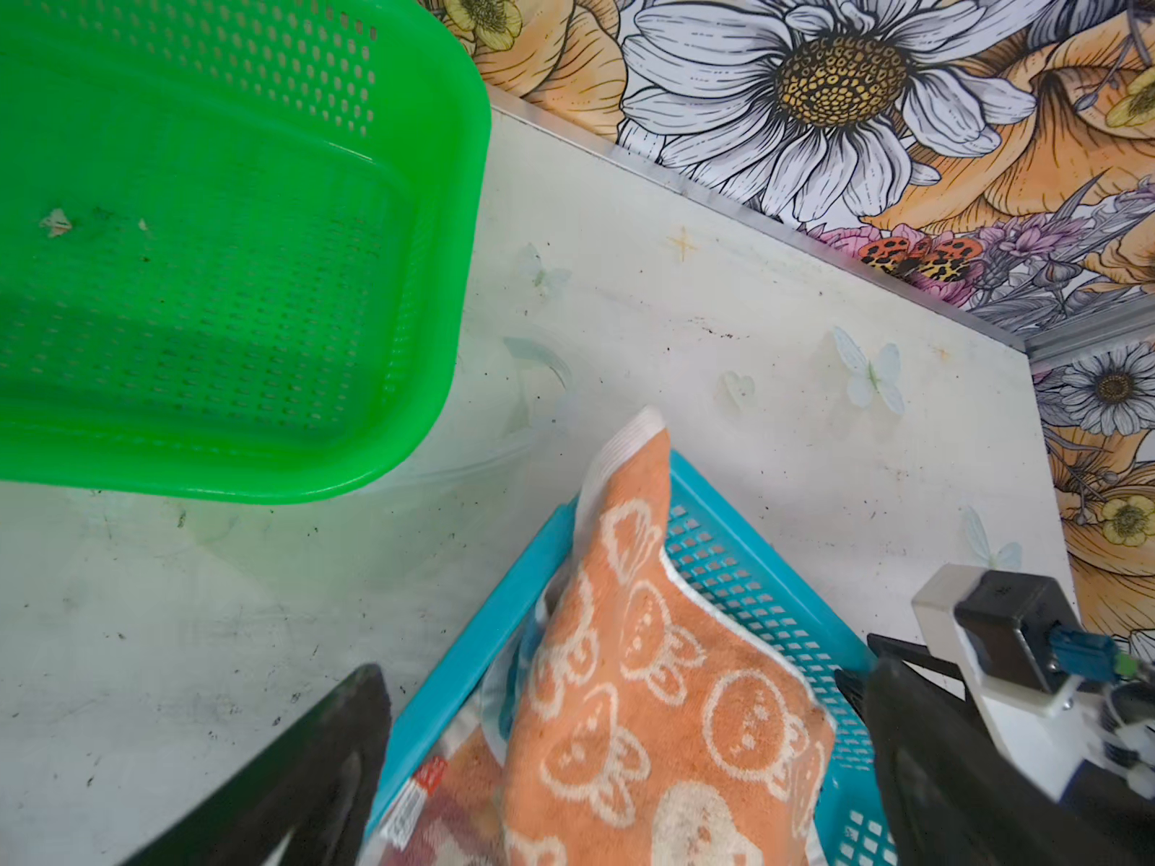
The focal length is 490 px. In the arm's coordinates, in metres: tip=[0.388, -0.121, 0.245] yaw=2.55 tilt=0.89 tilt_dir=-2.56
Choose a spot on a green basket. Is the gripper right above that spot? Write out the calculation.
Green basket: pixel (211, 347)
Spot straight below the gripper: (485, 643)
Error right in the image ≈ -0.144 m
Error up in the image ≈ 0.141 m
Image right, in the arm's axes = (cos(yaw), sin(yaw)) = (cos(2.55), sin(2.55)) = (-0.830, 0.558)
Image up, in the arm's axes = (-sin(yaw), cos(yaw)) = (-0.558, -0.830)
Move = error right · image right + error up · image up = -0.144 · (-0.830, 0.558) + 0.141 · (-0.558, -0.830) = (0.041, -0.197) m
Goal = tip + move = (0.388, -0.121) + (0.041, -0.197) = (0.429, -0.318) m
Length of the move = √(0.041² + (-0.197)²) = 0.201 m
Lined up (within 0.02 m)? 0.201 ≥ 0.02, so no
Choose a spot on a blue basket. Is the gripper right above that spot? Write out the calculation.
Blue basket: pixel (722, 554)
Spot straight below the gripper: (485, 643)
Error right in the image ≈ 0.132 m
Error up in the image ≈ 0.040 m
Image right, in the arm's axes = (cos(yaw), sin(yaw)) = (cos(2.55), sin(2.55)) = (-0.830, 0.558)
Image up, in the arm's axes = (-sin(yaw), cos(yaw)) = (-0.558, -0.830)
Move = error right · image right + error up · image up = 0.132 · (-0.830, 0.558) + 0.040 · (-0.558, -0.830) = (-0.132, 0.040) m
Goal = tip + move = (0.388, -0.121) + (-0.132, 0.040) = (0.256, -0.081) m
Length of the move = √((-0.132)² + 0.040²) = 0.138 m
Lined up (within 0.02 m)? 0.138 ≥ 0.02, so no
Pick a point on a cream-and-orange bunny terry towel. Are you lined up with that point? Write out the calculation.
Cream-and-orange bunny terry towel: pixel (673, 735)
Spot straight below the gripper: (485, 643)
Error right in the image ≈ 0.105 m
Error up in the image ≈ -0.047 m
Image right, in the arm's axes = (cos(yaw), sin(yaw)) = (cos(2.55), sin(2.55)) = (-0.830, 0.558)
Image up, in the arm's axes = (-sin(yaw), cos(yaw)) = (-0.558, -0.830)
Move = error right · image right + error up · image up = 0.105 · (-0.830, 0.558) + (-0.047) · (-0.558, -0.830) = (-0.061, 0.098) m
Goal = tip + move = (0.388, -0.121) + (-0.061, 0.098) = (0.327, -0.023) m
Length of the move = √((-0.061)² + 0.098²) = 0.115 m
Lined up (within 0.02 m)? 0.115 ≥ 0.02, so no
